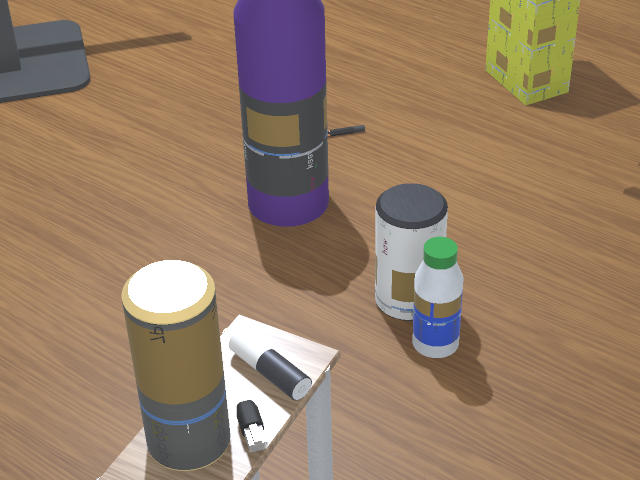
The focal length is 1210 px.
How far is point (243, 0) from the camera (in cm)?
114.9
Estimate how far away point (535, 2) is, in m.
1.36
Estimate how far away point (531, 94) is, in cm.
144.2
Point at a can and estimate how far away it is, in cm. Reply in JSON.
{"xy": [404, 243], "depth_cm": 110.2}
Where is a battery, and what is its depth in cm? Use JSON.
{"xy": [270, 364], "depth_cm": 80.2}
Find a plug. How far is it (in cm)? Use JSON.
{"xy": [251, 425], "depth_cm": 76.7}
